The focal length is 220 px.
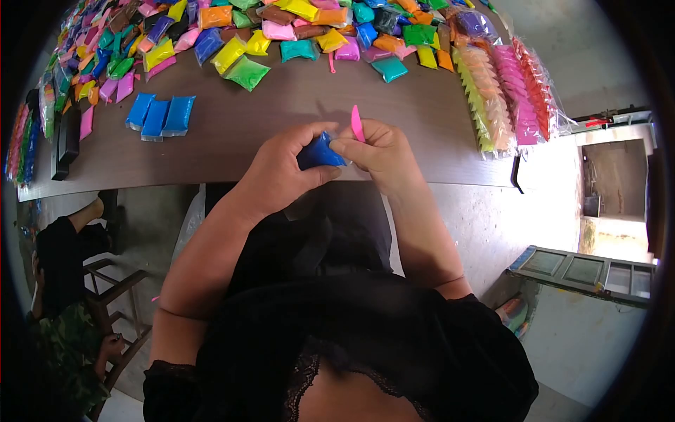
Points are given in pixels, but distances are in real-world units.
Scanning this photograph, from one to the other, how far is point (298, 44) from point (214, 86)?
162 millimetres

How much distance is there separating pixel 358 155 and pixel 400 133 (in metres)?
0.061

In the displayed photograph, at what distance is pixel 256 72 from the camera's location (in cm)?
28.7

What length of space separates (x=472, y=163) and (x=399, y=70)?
25.7 centimetres

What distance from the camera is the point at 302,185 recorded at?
0.784 feet

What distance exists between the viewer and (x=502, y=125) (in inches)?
13.33

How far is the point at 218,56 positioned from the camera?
26.6 cm

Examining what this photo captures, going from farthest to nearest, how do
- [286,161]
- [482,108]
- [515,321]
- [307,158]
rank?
[515,321] > [482,108] > [307,158] > [286,161]

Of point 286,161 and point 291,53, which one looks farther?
point 291,53

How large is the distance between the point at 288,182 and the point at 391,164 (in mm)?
116

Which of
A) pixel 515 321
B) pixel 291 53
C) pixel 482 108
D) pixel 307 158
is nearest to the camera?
pixel 307 158

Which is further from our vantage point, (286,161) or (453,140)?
(453,140)

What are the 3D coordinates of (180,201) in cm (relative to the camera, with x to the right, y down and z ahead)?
(-72.2, -1.1, 83.2)

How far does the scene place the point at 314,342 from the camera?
0.161m

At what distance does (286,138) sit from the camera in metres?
0.220

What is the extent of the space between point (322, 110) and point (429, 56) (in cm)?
29.3

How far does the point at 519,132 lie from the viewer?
0.346m

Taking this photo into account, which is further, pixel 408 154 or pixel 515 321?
pixel 515 321

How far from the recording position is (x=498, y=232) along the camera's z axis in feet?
4.357

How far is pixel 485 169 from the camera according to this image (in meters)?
0.427

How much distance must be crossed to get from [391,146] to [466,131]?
31.3cm

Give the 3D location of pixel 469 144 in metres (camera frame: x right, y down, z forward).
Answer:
(0.308, -0.136, 0.410)

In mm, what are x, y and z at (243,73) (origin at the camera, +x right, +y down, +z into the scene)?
(-148, -214, 284)
